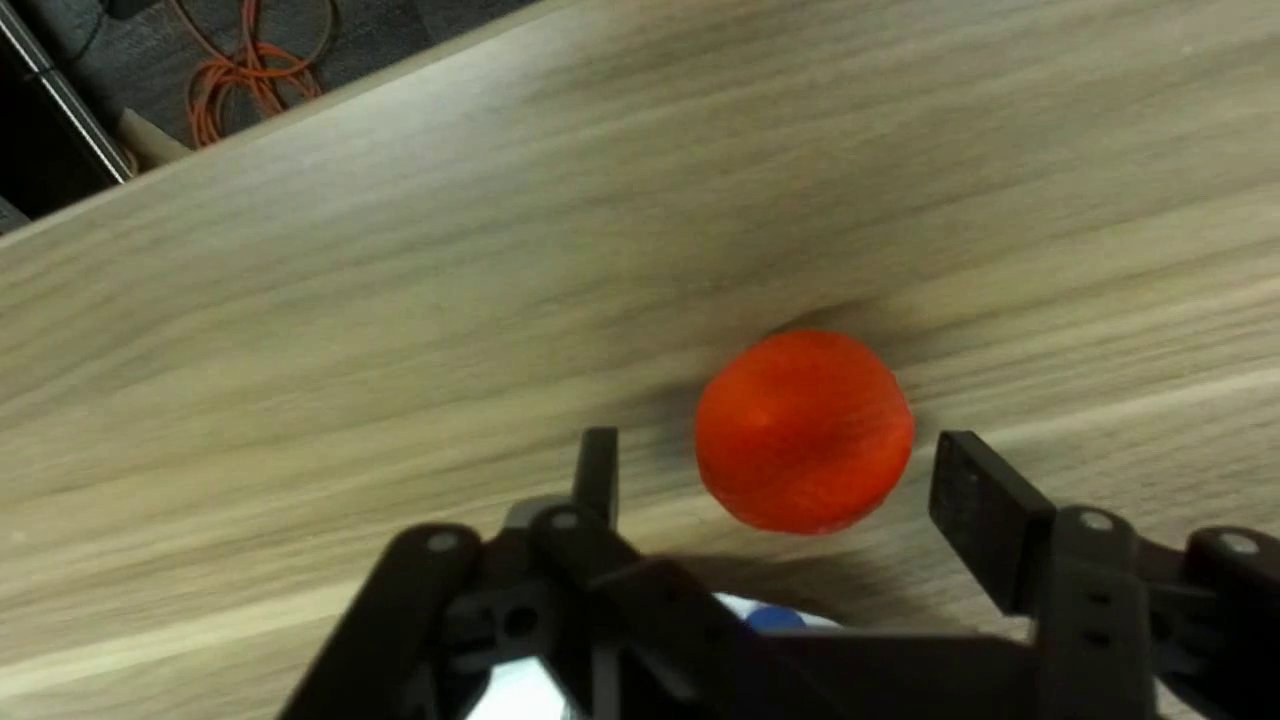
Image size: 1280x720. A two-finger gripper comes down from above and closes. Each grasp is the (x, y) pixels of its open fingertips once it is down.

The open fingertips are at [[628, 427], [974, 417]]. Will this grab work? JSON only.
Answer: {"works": true}

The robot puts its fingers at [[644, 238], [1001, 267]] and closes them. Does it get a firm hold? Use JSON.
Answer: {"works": false, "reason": "misses"}

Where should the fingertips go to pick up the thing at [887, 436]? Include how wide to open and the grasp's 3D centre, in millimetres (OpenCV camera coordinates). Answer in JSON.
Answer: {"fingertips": [[650, 431], [949, 368]], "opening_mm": 67, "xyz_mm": [34, 8, 164]}

